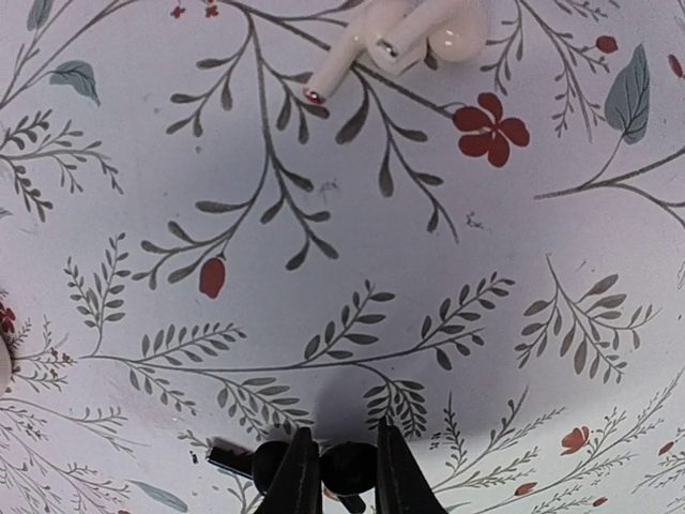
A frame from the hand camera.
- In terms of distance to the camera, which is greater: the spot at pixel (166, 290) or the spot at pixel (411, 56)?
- The spot at pixel (166, 290)
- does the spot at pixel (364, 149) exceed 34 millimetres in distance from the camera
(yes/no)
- Yes
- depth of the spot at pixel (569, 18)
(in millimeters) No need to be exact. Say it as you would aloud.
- Seventy-three millimetres
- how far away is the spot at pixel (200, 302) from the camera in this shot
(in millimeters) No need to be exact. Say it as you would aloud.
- Ninety-three millimetres
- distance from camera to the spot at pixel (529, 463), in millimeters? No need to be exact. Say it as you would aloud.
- Ninety-eight millimetres
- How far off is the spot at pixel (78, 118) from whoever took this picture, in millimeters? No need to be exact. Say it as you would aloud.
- Eighty-five millimetres
